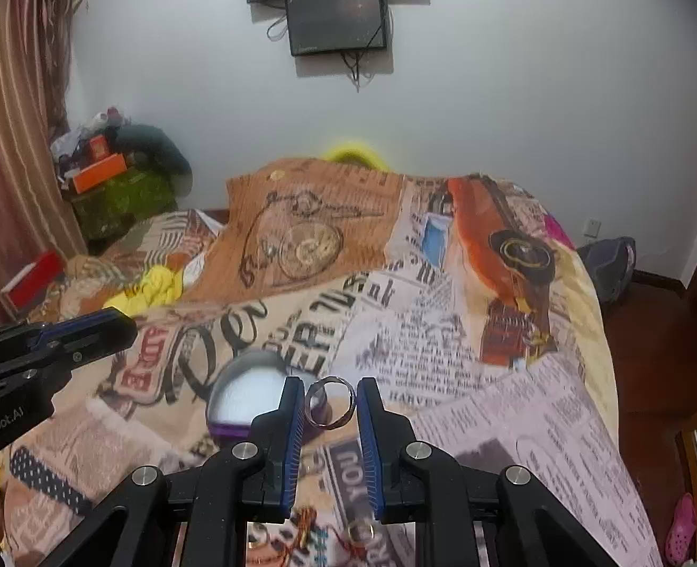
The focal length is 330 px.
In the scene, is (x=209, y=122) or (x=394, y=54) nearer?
(x=394, y=54)

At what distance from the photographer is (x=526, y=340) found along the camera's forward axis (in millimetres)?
325

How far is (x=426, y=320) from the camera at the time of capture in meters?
0.355

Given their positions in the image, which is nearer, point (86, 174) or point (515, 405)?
point (515, 405)

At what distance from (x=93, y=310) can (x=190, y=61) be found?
128.7cm

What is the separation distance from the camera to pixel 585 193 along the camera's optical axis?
121.5 centimetres

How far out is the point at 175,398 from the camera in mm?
300

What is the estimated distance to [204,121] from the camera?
4.543ft

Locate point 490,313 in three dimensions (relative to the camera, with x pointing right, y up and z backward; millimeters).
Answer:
(221, -43, -470)

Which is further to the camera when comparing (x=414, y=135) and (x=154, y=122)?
(x=154, y=122)

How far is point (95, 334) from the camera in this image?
11.9 cm

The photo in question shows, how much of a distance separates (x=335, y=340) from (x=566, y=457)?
257mm

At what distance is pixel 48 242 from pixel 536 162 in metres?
2.459

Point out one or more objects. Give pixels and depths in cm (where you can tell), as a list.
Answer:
- bedspread (441, 328): 34.4 cm
- purple heart tin (243, 397): 25.9 cm
- plain band (329, 401)

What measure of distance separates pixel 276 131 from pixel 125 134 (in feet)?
2.480

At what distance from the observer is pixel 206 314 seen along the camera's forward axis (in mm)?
479

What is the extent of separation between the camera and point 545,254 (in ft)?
1.848

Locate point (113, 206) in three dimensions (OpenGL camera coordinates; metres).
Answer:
(-1.108, 0.394, -1.237)
